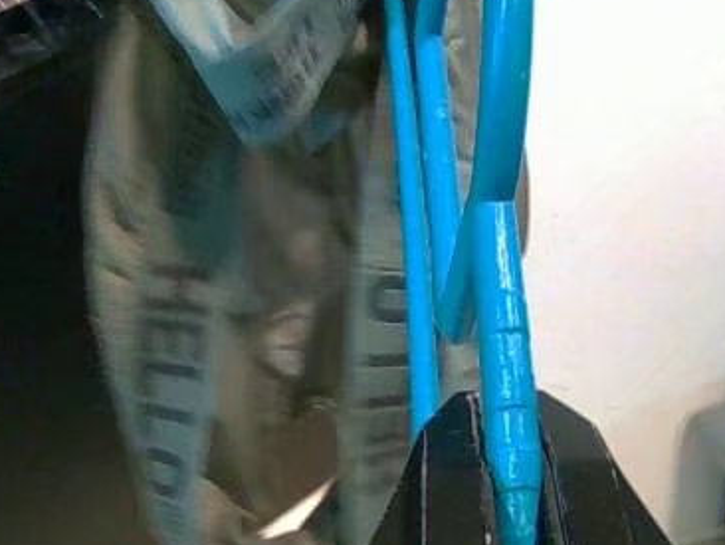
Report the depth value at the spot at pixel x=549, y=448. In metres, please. 0.081 m
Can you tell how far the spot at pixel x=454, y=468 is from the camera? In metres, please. 0.079 m
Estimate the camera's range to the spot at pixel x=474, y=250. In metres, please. 0.090 m
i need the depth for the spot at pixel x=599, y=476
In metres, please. 0.078 m
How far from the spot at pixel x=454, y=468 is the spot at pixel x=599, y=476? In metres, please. 0.015 m
